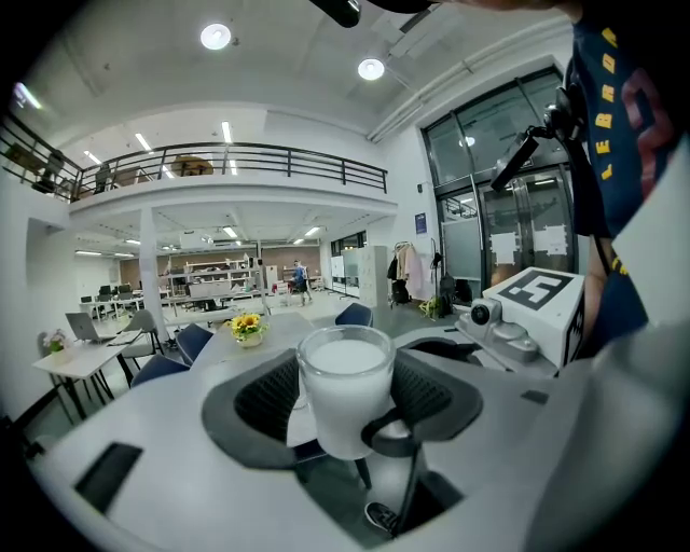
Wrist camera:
Q1. Is the separation between the cup seen at (343, 367) and the camera under 10 cm?
A1. Yes.

Q2. Looking at this photo, what's the depth of pixel (457, 300)?
A2. It's about 322 cm away.

Q3. How far is it from pixel (394, 231) over to the cup seen at (343, 367)?
A3. Straight line: 456 cm.

Q4. If I drew a straight line from pixel (335, 214) to pixel (328, 303), how long would it be?
A4. Straight line: 295 cm.

